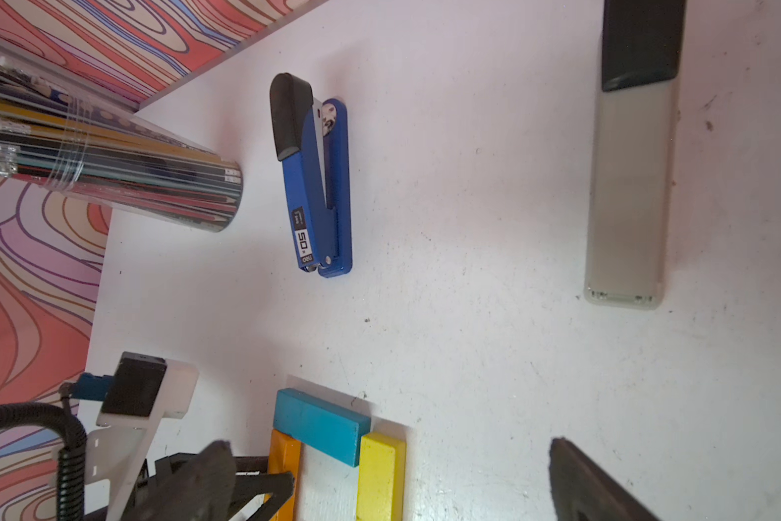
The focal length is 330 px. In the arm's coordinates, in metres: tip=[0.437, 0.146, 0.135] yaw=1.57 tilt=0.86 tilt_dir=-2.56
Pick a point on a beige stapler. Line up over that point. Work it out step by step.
Beige stapler: at (629, 190)
Spot straight below the gripper: (513, 403)
Offset right in the image ~ 0.067 m
Offset up in the image ~ 0.094 m
Image right, in the arm's axes = (cos(yaw), sin(yaw)) = (cos(1.57), sin(1.57)) = (0.001, 1.000)
Image up, in the arm's axes = (-sin(yaw), cos(yaw)) = (-1.000, 0.001)
Move = offset right * image right + offset up * image up = 0.067 * (0.001, 1.000) + 0.094 * (-1.000, 0.001) = (-0.094, 0.067) m
Goal = tip + move = (0.437, 0.146) + (-0.094, 0.067) = (0.343, 0.213) m
Length of the move = sqrt((-0.094)**2 + 0.067**2) = 0.115 m
Lined up already (within 0.02 m)? 0.115 >= 0.02, so no
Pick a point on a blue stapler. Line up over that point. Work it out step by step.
Blue stapler: at (317, 190)
Spot straight below the gripper: (513, 403)
Offset right in the image ~ -0.135 m
Offset up in the image ~ 0.146 m
Image right, in the arm's axes = (cos(yaw), sin(yaw)) = (cos(1.57), sin(1.57)) = (0.001, 1.000)
Image up, in the arm's axes = (-sin(yaw), cos(yaw)) = (-1.000, 0.001)
Move = offset right * image right + offset up * image up = -0.135 * (0.001, 1.000) + 0.146 * (-1.000, 0.001) = (-0.146, -0.135) m
Goal = tip + move = (0.437, 0.146) + (-0.146, -0.135) = (0.291, 0.011) m
Length of the move = sqrt((-0.146)**2 + (-0.135)**2) = 0.199 m
Lined up already (within 0.02 m)? 0.199 >= 0.02, so no
